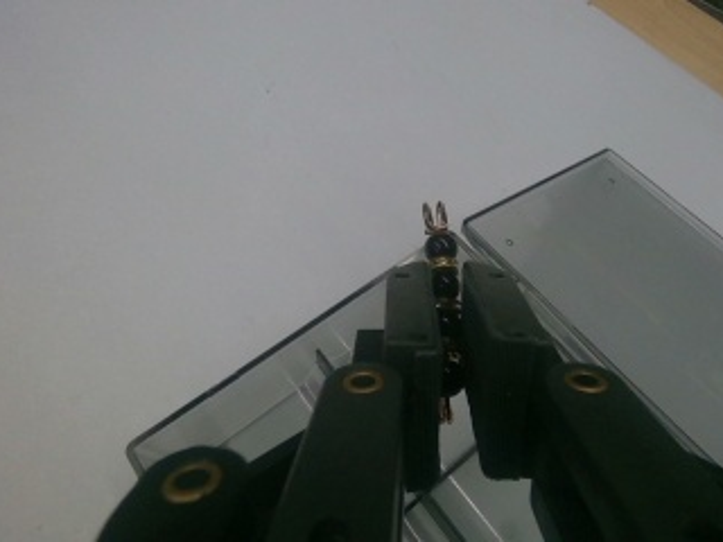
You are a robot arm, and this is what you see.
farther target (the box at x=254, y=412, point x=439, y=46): point x=439, y=46
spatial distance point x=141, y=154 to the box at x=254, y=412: 0.145 m
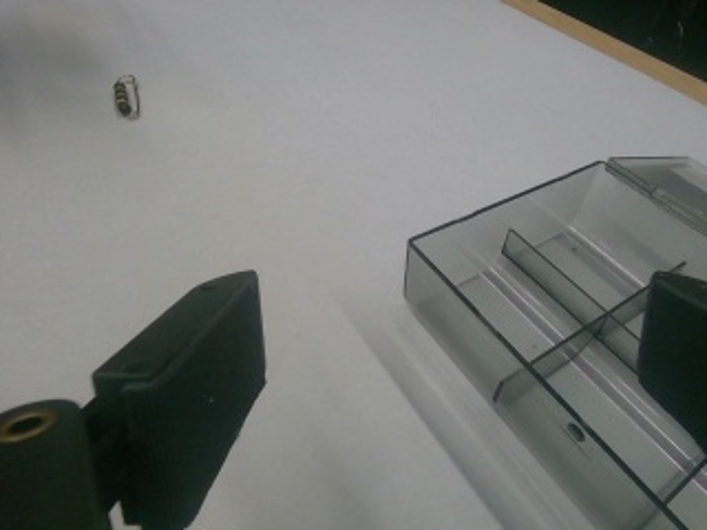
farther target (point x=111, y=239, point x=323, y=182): point x=323, y=182
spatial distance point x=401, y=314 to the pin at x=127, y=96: 0.256 m
